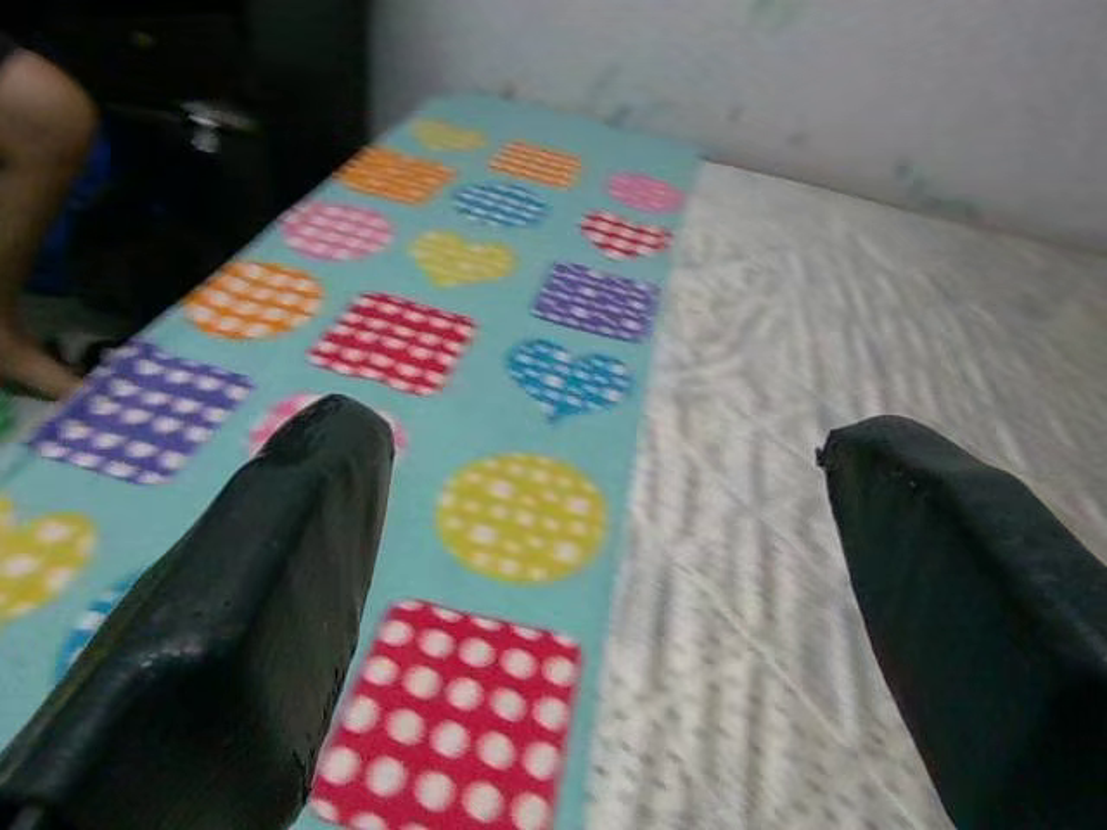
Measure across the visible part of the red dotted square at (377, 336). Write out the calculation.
Physical span: about 13.1 cm
Opposite edges: (335, 324), (457, 361)
Span in the image = sqrt((457 - 335)^2 + (361 - 324)^2) = 127 px
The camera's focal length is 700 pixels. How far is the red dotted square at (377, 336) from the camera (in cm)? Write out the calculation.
Depth = focal length * physical span / span in the image = 700 * 13.1 / 127 = 72.2 cm
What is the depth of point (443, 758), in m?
0.403
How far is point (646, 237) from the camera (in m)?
0.955
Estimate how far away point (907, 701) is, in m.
0.082
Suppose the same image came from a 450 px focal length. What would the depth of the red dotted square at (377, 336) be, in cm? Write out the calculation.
Depth = focal length * physical span / span in the image = 450 * 13.1 / 127 = 46.4 cm
